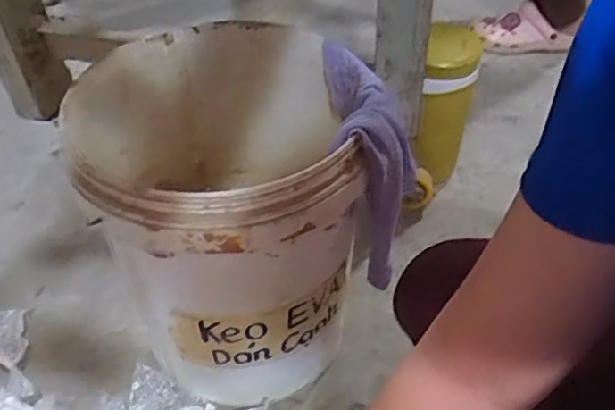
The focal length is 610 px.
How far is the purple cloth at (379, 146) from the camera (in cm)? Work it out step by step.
Opposite edges: (324, 39), (390, 280)
Actual size ≈ 27.2 cm
Apparent size = √((390 - 324)² + (280 - 39)²) = 250 px
Distance = focal length × actual size / apparent size = 610 × 27.2 / 250 = 66.4 cm
